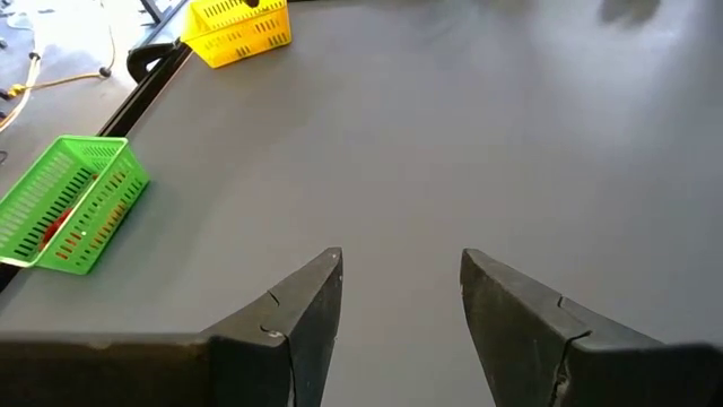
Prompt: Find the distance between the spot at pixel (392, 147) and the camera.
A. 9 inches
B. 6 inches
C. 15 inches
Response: C

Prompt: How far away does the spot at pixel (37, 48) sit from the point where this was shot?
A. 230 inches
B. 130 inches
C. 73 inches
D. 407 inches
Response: B

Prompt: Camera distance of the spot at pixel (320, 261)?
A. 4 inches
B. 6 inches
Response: A

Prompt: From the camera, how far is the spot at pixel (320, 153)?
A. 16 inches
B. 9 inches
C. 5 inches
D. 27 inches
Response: A

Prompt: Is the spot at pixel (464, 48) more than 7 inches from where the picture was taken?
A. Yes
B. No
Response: A

